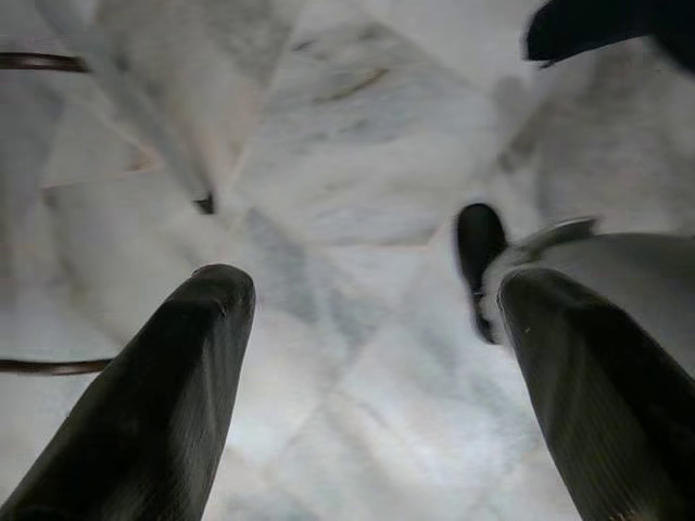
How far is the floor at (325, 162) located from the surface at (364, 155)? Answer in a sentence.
They're about 0.057 m apart.

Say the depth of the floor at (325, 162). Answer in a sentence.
The camera is 0.631 m from the floor at (325, 162).

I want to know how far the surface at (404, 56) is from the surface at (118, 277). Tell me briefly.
Best guess: 0.604 m.

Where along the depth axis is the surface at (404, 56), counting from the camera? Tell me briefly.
Looks like 0.603 m.

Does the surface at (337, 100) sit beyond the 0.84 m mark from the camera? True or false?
False.

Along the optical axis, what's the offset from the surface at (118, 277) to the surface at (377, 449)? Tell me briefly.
Around -0.135 m, I think.

